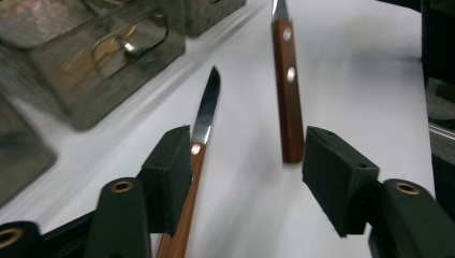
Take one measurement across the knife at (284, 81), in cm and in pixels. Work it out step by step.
Actual size ≈ 1.3 cm
Edges: (277, 82), (297, 80)
Size in pixels = √((297 - 277)² + (82 - 80)²) = 20 px
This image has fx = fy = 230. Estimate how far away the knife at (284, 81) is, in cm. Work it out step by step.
Distance = focal length × actual size / size in pixels = 230 × 1.3 / 20 = 14.9 cm
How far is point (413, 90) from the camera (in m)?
0.26
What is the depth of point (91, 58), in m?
0.17
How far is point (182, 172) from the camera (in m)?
0.09
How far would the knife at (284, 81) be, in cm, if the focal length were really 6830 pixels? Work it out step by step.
Distance = focal length × actual size / size in pixels = 6830 × 1.3 / 20 = 443.9 cm
